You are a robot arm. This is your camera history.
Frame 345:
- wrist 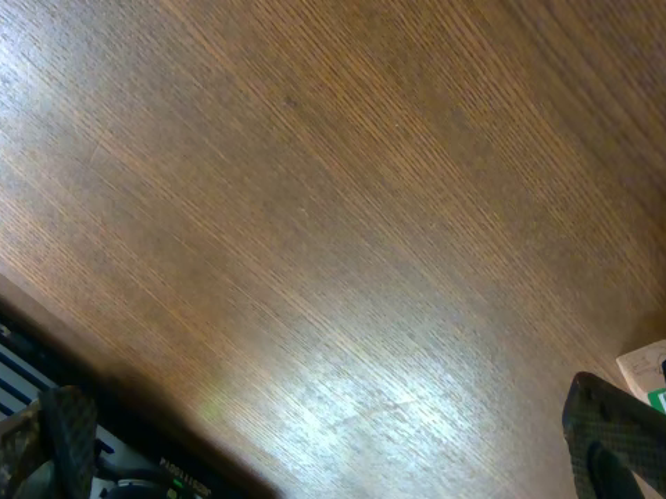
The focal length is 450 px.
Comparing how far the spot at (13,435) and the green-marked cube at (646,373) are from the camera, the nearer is the spot at (13,435).
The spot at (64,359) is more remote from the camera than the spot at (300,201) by two inches.
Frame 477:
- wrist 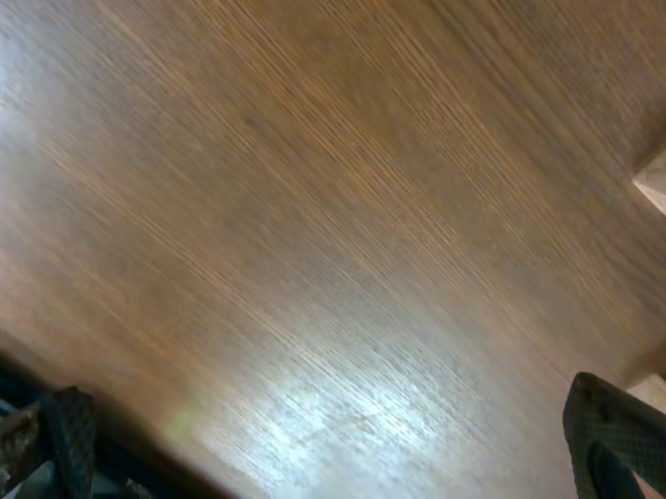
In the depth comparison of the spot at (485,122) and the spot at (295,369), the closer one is the spot at (485,122).
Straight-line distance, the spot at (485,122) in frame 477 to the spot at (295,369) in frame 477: seven inches.
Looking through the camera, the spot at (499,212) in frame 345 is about nine inches away.
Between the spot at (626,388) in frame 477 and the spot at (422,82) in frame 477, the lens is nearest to the spot at (422,82) in frame 477.
